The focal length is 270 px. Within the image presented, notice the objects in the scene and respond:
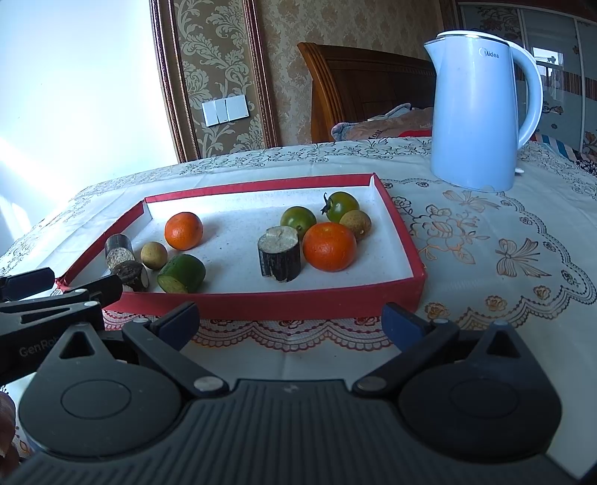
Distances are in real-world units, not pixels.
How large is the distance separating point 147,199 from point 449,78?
18.09 inches

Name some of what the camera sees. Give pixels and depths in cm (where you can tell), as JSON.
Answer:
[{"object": "red-rimmed tray", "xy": [269, 300], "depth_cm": 17.2}, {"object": "lace-patterned tablecloth", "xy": [504, 261]}, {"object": "light blue kettle", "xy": [480, 112], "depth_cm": 28.5}, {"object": "brownish fruit", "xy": [355, 225]}]

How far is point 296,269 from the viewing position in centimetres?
22.2

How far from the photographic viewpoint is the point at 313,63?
1043 mm

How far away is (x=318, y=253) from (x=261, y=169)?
318 millimetres

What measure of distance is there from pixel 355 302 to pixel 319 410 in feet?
0.41

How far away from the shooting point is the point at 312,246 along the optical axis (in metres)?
0.22

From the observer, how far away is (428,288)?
19.2 cm

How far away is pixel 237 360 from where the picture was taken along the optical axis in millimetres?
163

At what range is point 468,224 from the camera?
25.4 cm

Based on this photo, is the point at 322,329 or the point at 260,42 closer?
the point at 322,329

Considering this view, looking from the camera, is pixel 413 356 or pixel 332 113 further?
pixel 332 113

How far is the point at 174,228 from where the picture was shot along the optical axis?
0.27m

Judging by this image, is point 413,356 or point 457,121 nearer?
point 413,356

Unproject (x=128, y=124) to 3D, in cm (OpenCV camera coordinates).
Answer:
(-53.7, -37.6, 76.7)

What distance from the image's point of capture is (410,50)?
1573 millimetres

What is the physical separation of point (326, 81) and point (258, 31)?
1.215 ft

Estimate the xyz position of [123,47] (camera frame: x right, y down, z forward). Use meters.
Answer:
(-0.547, -0.622, 0.638)
